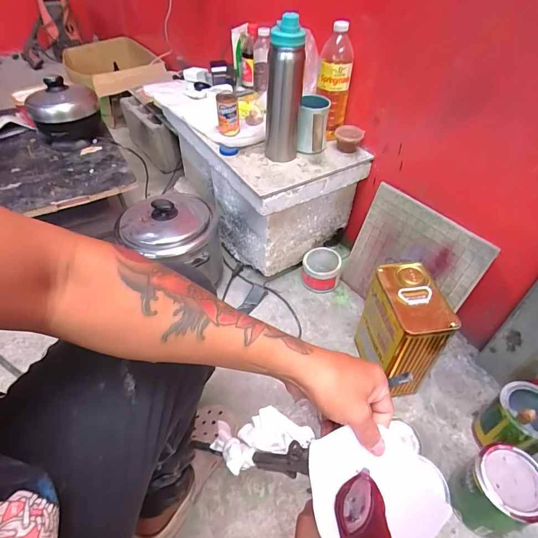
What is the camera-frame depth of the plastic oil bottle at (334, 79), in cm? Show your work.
Edges: (340, 20), (328, 140)
True size parallel to the image plane ≈ 29.1 cm
Apparent size = √((340 - 328)² + (140 - 20)²) = 121 px
Focal length ≈ 360 px
Depth = focal length × true size / apparent size = 360 × 29.1 / 121 = 86.6 cm
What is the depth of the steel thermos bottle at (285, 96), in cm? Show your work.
Edges: (288, 11), (282, 163)
True size parallel to the image plane ≈ 32.8 cm
Apparent size = √((288 - 282)² + (163 - 11)²) = 152 px
Depth = focal length × true size / apparent size = 360 × 32.8 / 152 = 77.7 cm
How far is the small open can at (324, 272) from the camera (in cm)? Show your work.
Edges: (321, 246), (321, 293)
True size parallel to the image plane ≈ 13.1 cm
Apparent size = 293 - 246 = 47 px
Depth = focal length × true size / apparent size = 360 × 13.1 / 47 = 100.3 cm
